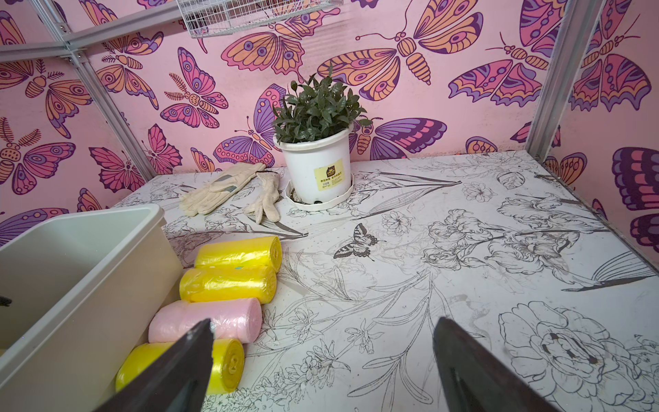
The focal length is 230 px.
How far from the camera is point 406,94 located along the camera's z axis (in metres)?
0.566

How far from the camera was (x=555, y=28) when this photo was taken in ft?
1.481

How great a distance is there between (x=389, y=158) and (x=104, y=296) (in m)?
0.627

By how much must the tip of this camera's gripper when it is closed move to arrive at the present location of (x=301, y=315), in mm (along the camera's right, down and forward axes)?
(-31, 94, 223)

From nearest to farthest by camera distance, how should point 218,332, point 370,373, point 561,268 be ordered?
point 370,373 → point 218,332 → point 561,268

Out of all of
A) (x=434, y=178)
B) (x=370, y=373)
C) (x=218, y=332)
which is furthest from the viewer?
(x=434, y=178)

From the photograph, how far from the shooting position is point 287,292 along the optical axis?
35.1cm

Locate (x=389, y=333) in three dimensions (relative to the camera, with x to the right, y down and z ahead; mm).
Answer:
(79, 147, 280)

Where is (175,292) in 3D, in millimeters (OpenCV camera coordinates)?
(-218, 123, 340)

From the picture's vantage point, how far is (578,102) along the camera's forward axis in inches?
17.86

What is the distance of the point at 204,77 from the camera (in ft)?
2.114

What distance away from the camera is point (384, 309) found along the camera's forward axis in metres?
0.305

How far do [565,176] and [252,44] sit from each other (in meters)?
0.768

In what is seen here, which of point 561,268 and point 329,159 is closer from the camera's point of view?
point 561,268

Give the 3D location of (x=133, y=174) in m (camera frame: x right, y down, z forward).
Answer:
(-0.674, -0.093, 0.819)

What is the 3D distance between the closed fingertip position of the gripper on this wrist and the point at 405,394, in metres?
0.205

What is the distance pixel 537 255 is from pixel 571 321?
9.1cm

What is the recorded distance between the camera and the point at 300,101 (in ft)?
1.341

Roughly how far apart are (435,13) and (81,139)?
3.243 feet

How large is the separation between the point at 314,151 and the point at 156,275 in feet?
0.975

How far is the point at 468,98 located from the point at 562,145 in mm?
214

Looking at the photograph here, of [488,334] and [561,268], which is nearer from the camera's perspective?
[488,334]

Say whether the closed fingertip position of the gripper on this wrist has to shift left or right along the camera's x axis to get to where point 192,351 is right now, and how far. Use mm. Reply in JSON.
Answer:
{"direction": "left", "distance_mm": 47}

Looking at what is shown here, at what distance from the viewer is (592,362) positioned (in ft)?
0.745

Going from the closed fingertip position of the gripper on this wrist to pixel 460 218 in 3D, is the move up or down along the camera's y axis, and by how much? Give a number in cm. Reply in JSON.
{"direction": "up", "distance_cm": 2.5}

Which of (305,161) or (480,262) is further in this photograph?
(305,161)

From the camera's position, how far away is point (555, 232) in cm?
35.0
